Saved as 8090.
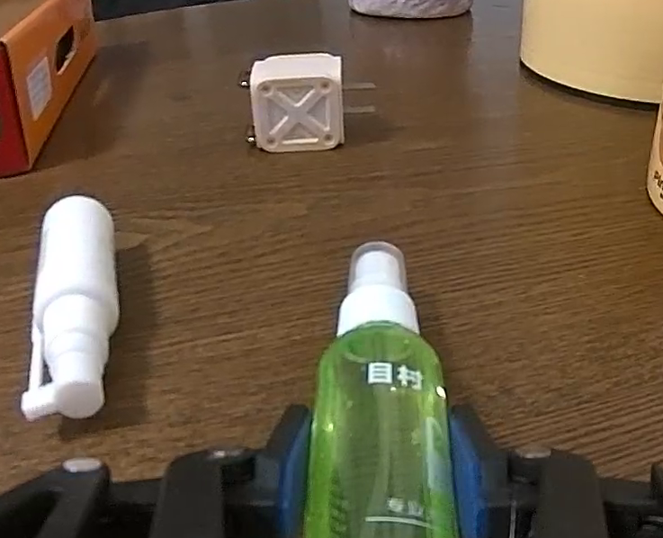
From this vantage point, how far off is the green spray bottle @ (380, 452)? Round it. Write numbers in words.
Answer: twelve centimetres
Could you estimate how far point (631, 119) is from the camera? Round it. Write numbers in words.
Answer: thirty-four centimetres
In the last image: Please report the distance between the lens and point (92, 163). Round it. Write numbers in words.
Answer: thirty-three centimetres
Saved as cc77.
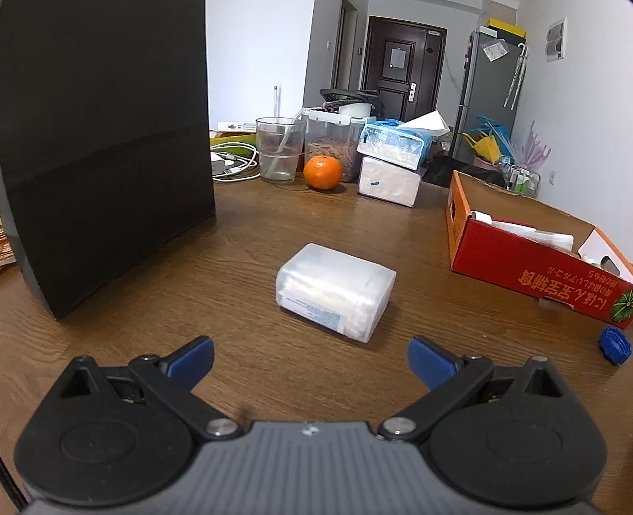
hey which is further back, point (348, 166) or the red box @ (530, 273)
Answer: point (348, 166)
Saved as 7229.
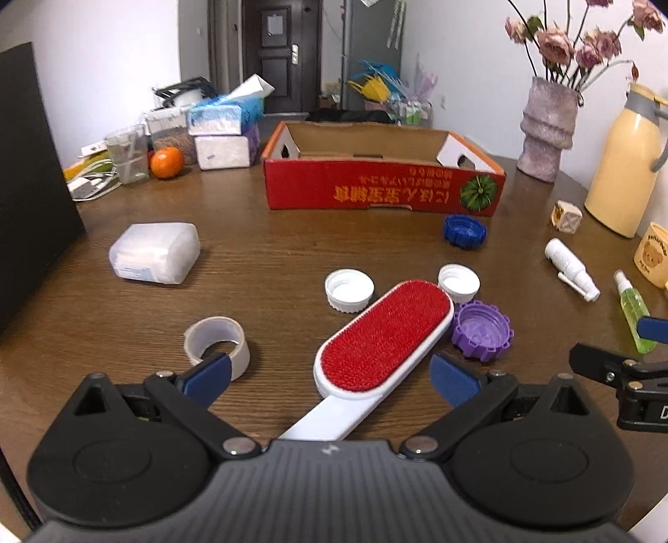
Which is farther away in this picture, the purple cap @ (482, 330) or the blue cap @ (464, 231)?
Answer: the blue cap
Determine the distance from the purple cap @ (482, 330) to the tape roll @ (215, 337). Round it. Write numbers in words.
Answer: twenty-one centimetres
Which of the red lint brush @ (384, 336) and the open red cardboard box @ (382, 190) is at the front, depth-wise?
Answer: the red lint brush
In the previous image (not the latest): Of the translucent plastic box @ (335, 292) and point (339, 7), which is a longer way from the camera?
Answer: point (339, 7)
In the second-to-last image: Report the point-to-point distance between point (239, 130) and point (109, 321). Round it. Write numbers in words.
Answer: forty-nine centimetres
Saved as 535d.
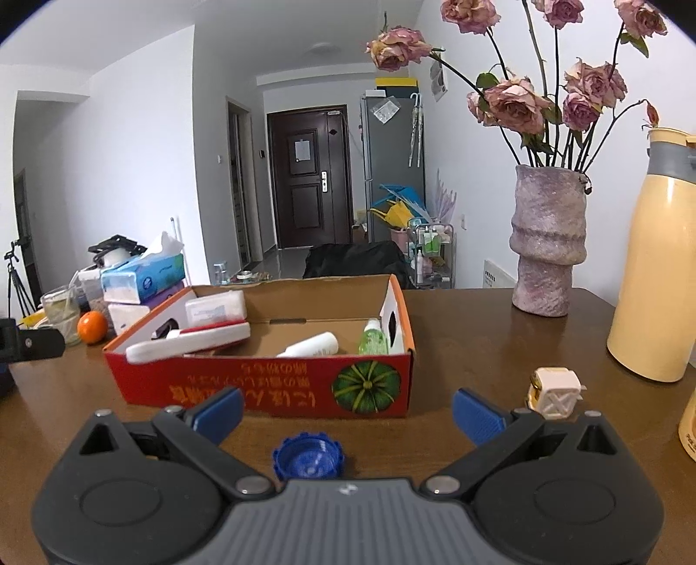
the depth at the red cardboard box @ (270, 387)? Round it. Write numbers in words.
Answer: twenty-eight centimetres
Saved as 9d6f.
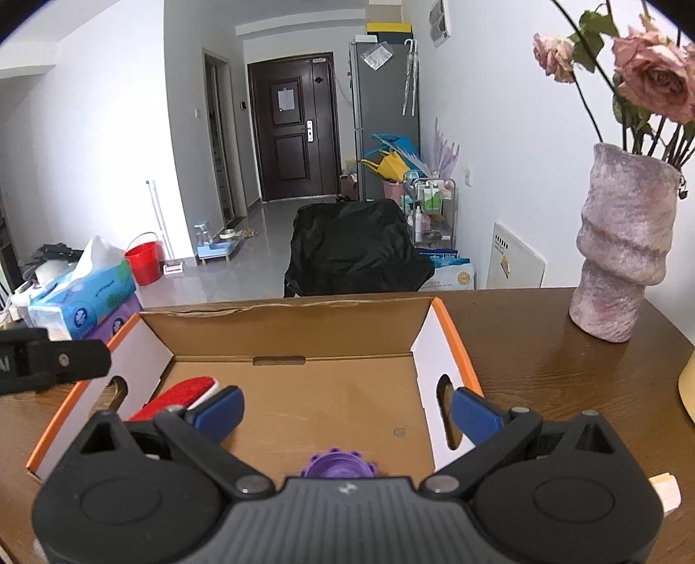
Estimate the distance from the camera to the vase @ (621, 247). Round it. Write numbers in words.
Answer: twenty-six centimetres
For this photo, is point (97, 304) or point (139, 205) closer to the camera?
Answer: point (97, 304)
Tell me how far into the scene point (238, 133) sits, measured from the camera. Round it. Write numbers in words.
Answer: three hundred thirty-nine centimetres
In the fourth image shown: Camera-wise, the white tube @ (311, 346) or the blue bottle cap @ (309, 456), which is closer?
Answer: the blue bottle cap
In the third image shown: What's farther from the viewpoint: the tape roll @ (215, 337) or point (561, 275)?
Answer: point (561, 275)
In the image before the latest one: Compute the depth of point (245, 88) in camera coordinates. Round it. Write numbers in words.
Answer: three hundred twenty-nine centimetres
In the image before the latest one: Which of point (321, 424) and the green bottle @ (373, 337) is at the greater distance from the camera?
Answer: the green bottle @ (373, 337)
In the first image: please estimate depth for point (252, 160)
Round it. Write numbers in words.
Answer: thirty-two centimetres
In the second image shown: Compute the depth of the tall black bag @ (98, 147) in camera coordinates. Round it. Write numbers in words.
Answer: twenty centimetres
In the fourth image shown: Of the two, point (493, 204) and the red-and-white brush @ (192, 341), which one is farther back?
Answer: point (493, 204)
